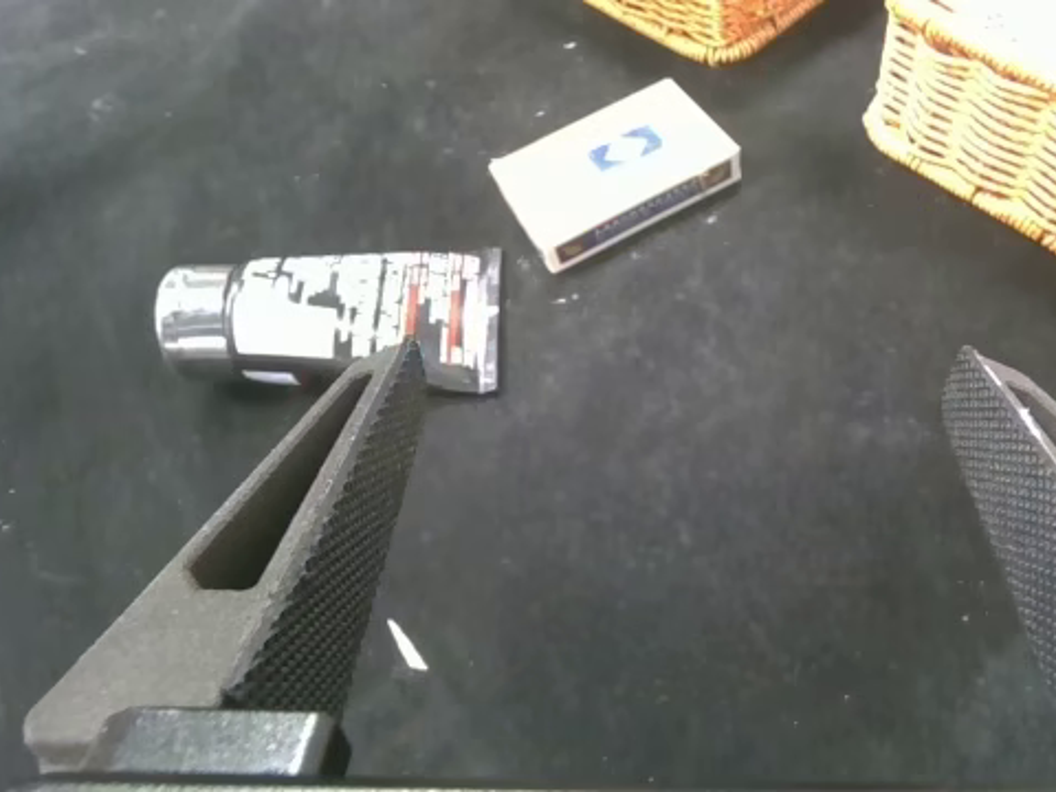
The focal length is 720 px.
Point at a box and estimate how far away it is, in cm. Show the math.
Location: (643, 157)
Edges: (520, 220), (713, 123)
Size in pixels = √((713 − 520)² + (220 − 123)²) = 216 px
Real size ≈ 9.5 cm
Distance = focal length × real size ÷ size in pixels = 720 × 9.5 ÷ 216 = 31.7 cm
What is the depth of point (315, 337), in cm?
27.4
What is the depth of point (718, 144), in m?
0.308
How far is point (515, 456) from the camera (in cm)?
26.7
